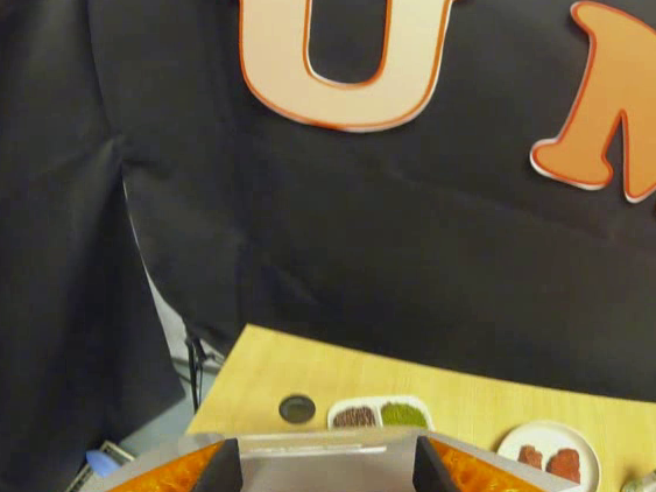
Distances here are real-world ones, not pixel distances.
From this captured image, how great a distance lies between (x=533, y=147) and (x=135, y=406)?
108.9 centimetres

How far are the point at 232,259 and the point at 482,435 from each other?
0.61m

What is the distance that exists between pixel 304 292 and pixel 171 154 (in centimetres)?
39.1

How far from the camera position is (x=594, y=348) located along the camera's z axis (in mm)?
512

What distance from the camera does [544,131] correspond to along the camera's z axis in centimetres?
37.8

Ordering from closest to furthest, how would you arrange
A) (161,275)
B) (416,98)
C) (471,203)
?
(416,98), (471,203), (161,275)

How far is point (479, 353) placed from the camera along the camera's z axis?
63.7 centimetres

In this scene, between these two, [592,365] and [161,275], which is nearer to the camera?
[592,365]

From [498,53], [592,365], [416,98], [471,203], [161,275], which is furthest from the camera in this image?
[161,275]

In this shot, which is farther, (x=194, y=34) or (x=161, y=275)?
(x=161, y=275)

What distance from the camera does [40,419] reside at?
0.48m

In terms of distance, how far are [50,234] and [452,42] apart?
67.1cm

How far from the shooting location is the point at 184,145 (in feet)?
1.99

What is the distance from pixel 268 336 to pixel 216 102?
0.47 m

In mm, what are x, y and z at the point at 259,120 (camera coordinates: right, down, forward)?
(-102, -219, 532)

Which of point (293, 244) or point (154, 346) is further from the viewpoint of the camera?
point (154, 346)

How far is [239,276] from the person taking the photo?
0.78 meters

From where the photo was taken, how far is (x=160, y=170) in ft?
2.12

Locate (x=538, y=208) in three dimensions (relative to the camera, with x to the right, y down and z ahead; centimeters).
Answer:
(27.8, -6.7, 43.9)

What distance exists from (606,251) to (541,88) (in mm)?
267

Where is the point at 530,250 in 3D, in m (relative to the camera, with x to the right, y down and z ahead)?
(0.288, -0.003, 0.476)

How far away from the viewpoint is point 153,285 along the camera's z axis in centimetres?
86.0

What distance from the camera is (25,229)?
45.2 centimetres
